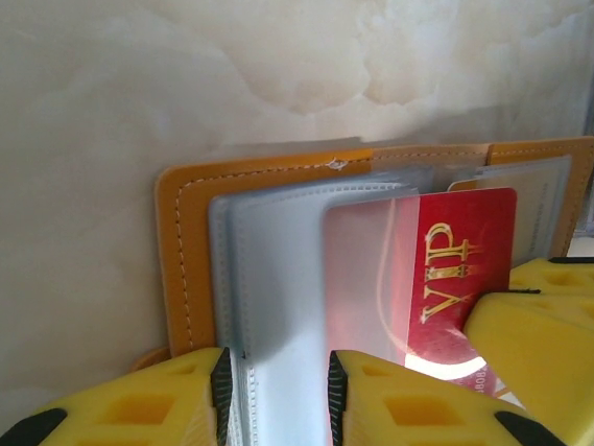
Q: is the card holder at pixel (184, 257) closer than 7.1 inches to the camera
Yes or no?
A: yes
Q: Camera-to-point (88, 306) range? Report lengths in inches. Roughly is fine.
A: 3
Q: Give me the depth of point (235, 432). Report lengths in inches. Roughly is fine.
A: 4
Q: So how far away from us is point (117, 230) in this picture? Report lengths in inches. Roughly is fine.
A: 3
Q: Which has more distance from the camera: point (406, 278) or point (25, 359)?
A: point (406, 278)
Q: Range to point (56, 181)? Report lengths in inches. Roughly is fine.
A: 3
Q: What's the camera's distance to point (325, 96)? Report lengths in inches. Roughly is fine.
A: 4
